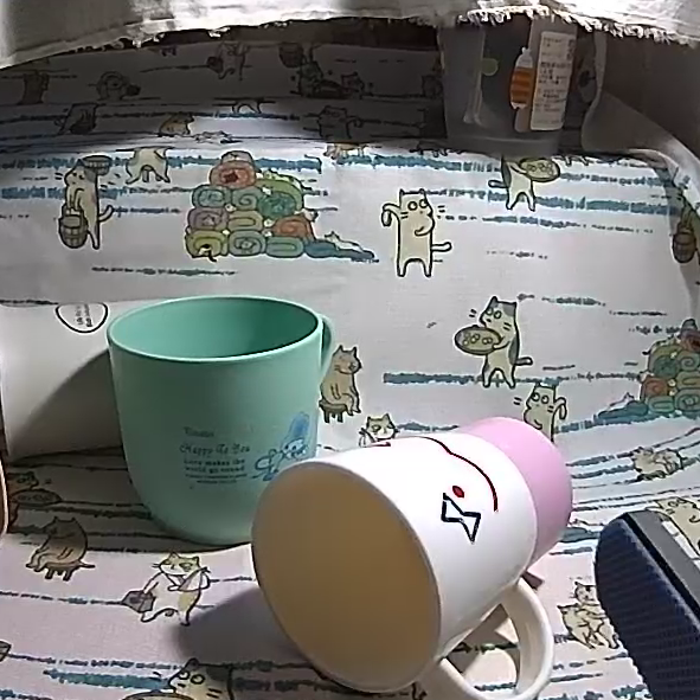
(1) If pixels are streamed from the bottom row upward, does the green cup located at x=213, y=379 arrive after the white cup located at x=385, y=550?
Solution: Yes
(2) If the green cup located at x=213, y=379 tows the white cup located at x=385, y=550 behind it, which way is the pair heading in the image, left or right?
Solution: Left
